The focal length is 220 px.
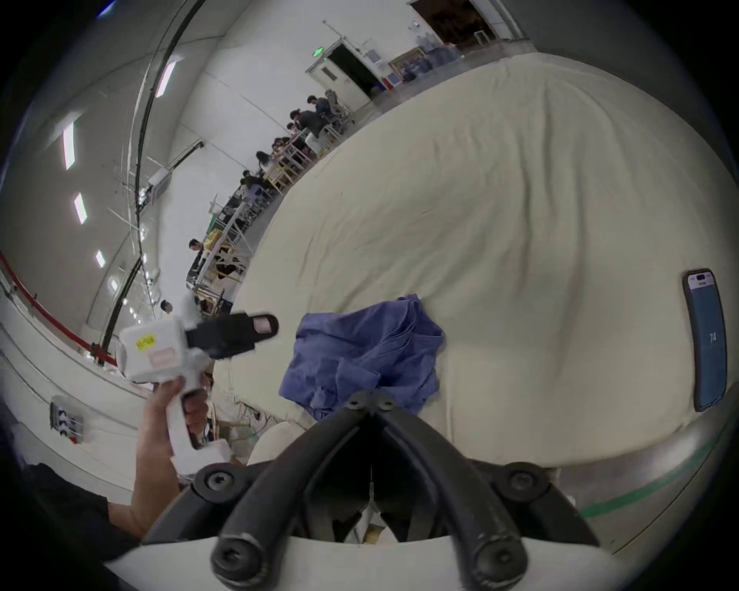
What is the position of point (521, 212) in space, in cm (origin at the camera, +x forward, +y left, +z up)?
(24.5, -21.4, 11.7)

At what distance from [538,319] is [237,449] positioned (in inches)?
85.23

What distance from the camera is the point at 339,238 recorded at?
1.785ft

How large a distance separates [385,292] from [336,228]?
1.037 feet

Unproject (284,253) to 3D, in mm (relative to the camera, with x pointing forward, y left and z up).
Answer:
(802, 330, 163)

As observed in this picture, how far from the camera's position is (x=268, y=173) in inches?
172.80

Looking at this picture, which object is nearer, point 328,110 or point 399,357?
point 399,357

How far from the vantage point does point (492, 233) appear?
0.267 metres

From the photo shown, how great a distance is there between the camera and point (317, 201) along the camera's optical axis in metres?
0.845

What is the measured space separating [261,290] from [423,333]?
74.3 cm

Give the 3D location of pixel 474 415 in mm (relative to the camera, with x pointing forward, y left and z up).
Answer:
(190, -110, -125)

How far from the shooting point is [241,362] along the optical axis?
2.194 ft

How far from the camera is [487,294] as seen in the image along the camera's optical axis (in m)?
0.240

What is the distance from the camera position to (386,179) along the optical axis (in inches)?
21.15

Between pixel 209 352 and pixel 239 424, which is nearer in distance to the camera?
pixel 209 352

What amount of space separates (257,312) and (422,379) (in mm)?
683

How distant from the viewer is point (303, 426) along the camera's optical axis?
1.144 ft

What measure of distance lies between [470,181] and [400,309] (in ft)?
0.890

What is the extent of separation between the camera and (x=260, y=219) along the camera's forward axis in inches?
224.89

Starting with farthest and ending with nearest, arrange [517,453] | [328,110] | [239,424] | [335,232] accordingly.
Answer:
[328,110], [239,424], [335,232], [517,453]

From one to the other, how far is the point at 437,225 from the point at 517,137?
0.279 meters

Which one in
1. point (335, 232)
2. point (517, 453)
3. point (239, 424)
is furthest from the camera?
point (239, 424)

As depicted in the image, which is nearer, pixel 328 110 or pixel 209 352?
pixel 209 352
